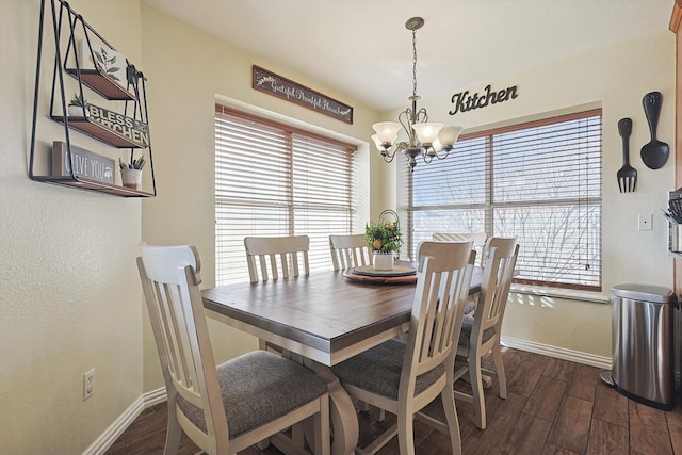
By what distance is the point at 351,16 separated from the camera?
7.04ft

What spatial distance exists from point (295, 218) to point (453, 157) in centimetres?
183

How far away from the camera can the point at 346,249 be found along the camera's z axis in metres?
2.66

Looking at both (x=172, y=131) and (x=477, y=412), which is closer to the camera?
(x=477, y=412)

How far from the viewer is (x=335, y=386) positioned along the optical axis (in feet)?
4.33

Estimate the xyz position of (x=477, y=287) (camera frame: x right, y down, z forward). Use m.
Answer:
(0.75, 0.33, 1.76)

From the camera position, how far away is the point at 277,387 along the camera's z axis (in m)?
1.21

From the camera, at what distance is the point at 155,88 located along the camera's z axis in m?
2.06

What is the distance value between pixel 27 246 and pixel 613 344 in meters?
3.29

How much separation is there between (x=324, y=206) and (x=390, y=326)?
8.06ft

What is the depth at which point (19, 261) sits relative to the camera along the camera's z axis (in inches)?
46.4

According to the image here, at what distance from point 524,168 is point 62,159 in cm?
335

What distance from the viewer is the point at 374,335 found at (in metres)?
1.14

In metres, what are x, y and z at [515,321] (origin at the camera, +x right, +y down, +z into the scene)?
(1.61, 0.87, 2.97)

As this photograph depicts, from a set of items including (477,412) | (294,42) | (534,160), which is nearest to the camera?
(477,412)

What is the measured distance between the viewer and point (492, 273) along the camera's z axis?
1.71 m

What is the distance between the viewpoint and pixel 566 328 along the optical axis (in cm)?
270

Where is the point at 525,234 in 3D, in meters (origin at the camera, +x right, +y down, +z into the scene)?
(1.74, 0.07, 3.01)

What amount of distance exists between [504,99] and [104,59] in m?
3.07

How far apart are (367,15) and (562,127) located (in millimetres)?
1988

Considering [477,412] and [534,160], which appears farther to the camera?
[534,160]

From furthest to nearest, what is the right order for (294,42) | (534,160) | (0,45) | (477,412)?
(534,160) > (294,42) > (477,412) > (0,45)

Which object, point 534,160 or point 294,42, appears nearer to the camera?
point 294,42
